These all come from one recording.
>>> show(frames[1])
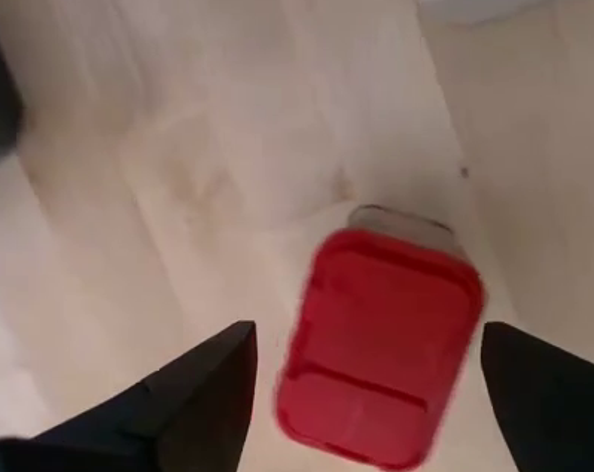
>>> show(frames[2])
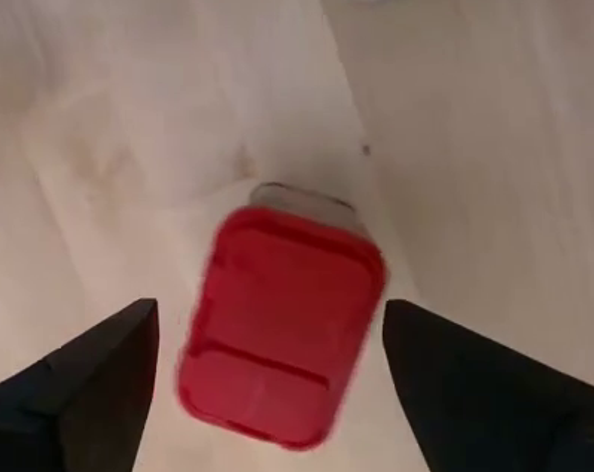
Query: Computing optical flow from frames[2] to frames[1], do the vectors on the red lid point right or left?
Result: right
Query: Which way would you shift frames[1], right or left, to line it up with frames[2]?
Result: left
